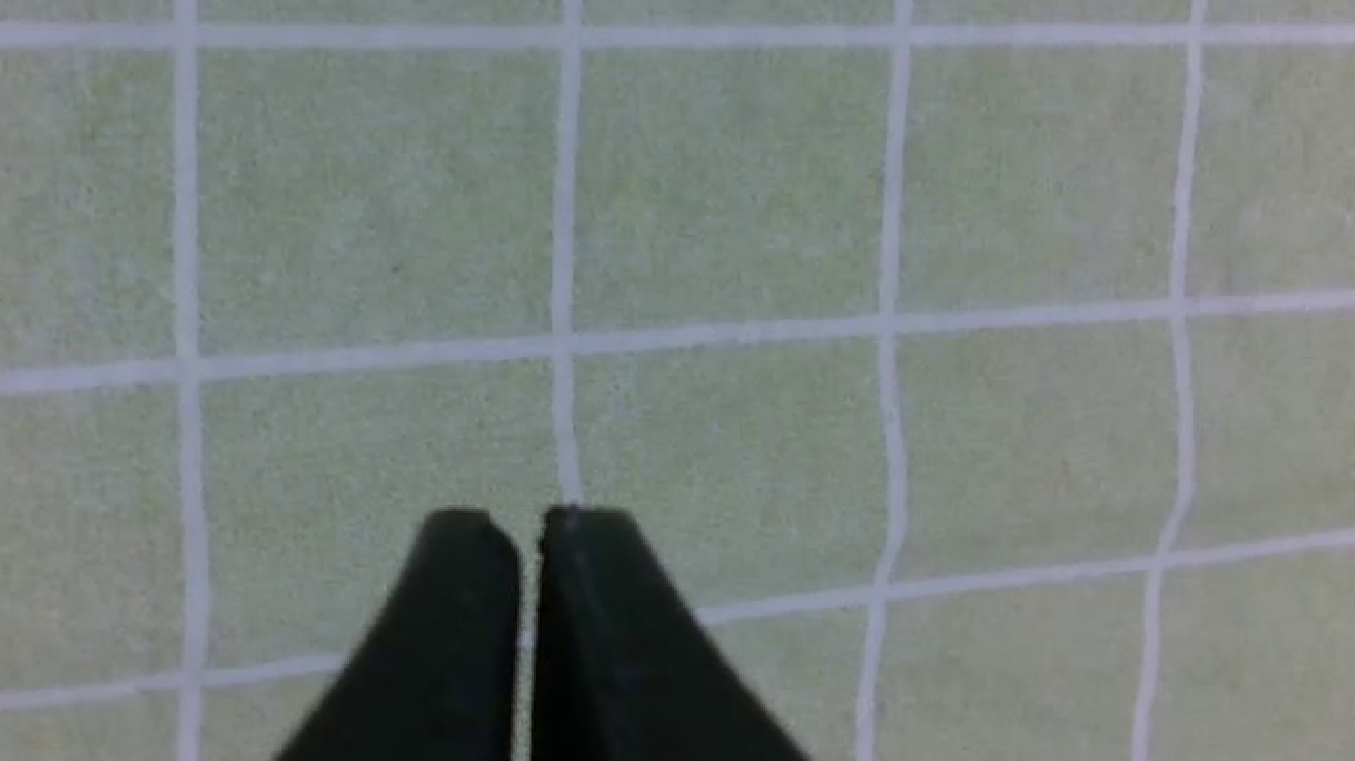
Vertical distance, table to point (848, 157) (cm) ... 0
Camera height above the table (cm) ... 20
